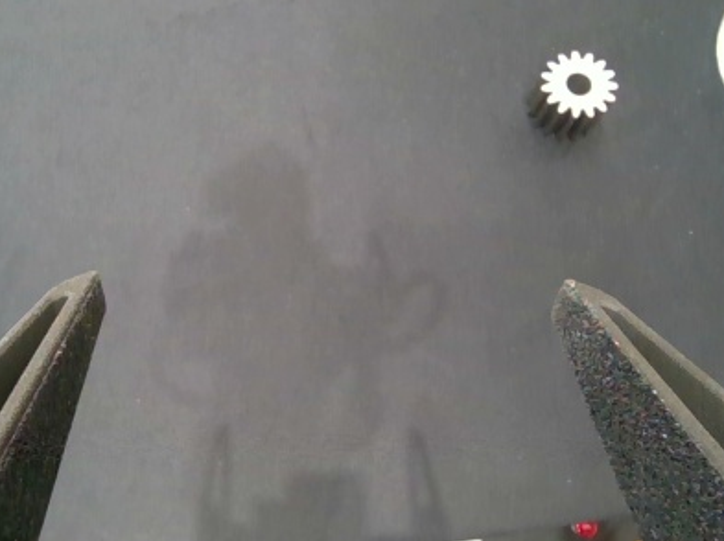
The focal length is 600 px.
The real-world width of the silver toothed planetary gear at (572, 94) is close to 4.1 centimeters.
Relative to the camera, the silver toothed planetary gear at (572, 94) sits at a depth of 34.1 centimeters.
